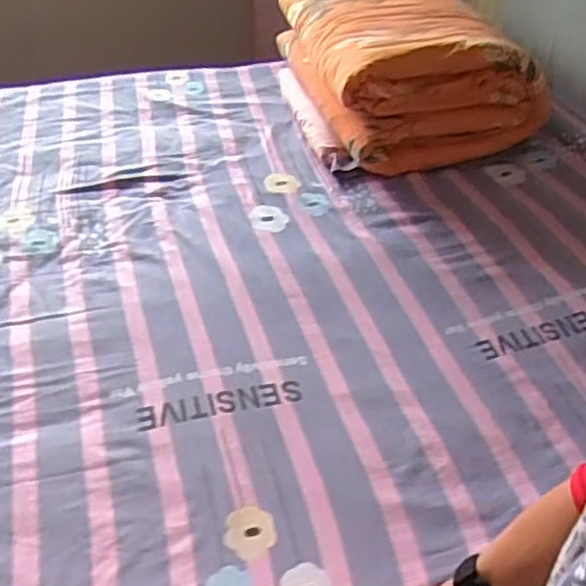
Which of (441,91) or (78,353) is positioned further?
(441,91)

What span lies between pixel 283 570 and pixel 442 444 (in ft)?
0.986

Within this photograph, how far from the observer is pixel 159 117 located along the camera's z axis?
5.582ft

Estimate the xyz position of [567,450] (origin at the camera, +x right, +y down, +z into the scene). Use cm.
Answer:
(40.3, 23.0, 100.9)

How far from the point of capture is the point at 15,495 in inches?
37.45

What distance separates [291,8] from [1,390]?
3.866 feet

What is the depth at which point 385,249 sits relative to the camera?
1.335m

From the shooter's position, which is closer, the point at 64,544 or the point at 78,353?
the point at 64,544

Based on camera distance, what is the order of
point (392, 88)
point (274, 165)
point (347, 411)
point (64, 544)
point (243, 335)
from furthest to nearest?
point (274, 165) > point (392, 88) > point (243, 335) > point (347, 411) > point (64, 544)

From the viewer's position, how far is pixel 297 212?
142.1 cm

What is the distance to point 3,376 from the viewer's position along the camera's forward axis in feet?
3.605

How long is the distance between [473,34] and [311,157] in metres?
0.423

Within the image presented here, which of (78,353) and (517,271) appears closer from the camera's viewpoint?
(78,353)

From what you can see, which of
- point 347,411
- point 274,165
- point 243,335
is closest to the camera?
point 347,411

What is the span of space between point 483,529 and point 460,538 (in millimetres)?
36

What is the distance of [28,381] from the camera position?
1.094 metres

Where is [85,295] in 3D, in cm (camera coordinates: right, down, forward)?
(-37.3, 0.4, 123.8)

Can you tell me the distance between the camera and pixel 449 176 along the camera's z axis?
1.491m

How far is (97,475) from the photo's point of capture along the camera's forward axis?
3.207 feet

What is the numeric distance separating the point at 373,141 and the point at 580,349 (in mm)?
590

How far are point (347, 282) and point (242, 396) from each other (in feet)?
1.039

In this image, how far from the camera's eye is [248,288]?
1.275 meters

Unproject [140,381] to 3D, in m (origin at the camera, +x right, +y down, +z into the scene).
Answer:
(-0.246, 0.142, 1.109)
